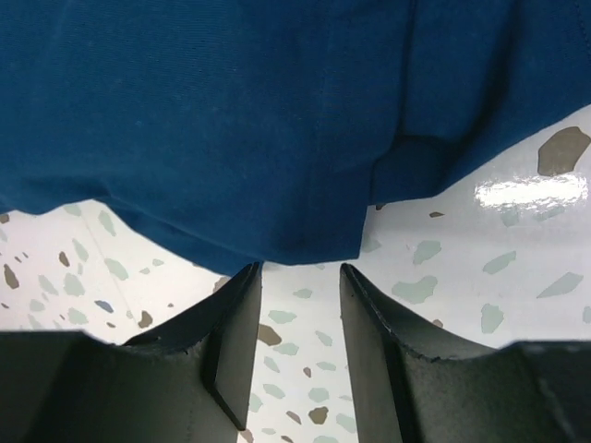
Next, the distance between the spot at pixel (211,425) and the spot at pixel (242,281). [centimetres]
5.2cm
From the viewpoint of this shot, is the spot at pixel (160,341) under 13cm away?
yes
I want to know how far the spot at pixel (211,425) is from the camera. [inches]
2.9in
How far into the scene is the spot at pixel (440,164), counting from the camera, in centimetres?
13.4cm
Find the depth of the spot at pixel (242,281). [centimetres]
12.0cm
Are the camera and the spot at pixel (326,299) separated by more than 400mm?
no
